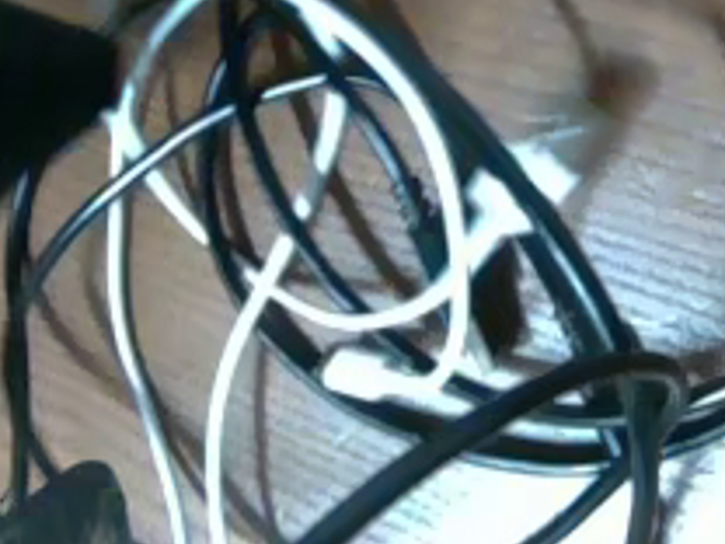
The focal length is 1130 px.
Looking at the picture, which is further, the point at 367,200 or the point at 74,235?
the point at 74,235

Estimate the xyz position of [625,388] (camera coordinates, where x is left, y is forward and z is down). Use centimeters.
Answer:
(-5.2, 22.1, 2.3)

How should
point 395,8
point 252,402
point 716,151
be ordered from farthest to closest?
point 252,402
point 395,8
point 716,151

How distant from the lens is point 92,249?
0.962 feet

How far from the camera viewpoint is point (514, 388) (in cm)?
23.7

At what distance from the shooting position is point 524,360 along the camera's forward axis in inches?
9.34

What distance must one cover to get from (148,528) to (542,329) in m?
0.122

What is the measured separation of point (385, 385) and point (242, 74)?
0.077 m

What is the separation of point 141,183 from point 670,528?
14.7 centimetres

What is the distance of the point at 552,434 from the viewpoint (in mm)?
236

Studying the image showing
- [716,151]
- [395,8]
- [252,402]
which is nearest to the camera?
[716,151]

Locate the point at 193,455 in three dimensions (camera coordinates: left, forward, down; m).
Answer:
(0.040, 0.287, 0.044)

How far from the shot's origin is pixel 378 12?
9.52 inches

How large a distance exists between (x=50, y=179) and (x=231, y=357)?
6.9 cm

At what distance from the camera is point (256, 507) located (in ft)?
0.917

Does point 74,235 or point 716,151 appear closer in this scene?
point 716,151

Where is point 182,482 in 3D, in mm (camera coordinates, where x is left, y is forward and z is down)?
(43, 290, 51)

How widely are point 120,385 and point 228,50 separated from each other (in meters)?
0.091

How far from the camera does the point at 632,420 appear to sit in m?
0.219

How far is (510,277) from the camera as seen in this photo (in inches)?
9.30

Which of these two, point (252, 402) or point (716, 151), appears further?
point (252, 402)

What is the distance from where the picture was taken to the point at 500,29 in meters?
0.228

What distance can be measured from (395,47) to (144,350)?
0.103 meters
